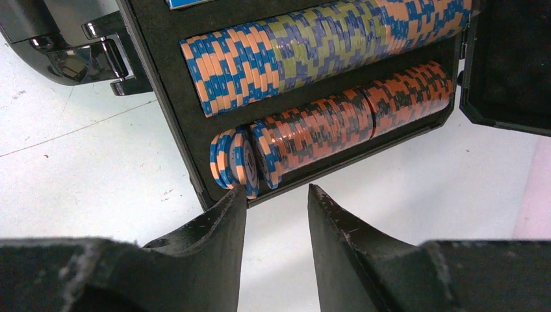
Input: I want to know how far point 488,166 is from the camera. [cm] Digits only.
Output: 37.0
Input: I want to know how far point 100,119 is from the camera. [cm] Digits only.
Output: 17.9
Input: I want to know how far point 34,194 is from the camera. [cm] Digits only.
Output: 18.0
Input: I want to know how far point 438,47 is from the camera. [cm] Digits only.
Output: 19.4
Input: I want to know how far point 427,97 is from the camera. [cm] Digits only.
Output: 18.6
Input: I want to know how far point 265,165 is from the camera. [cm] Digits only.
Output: 16.1
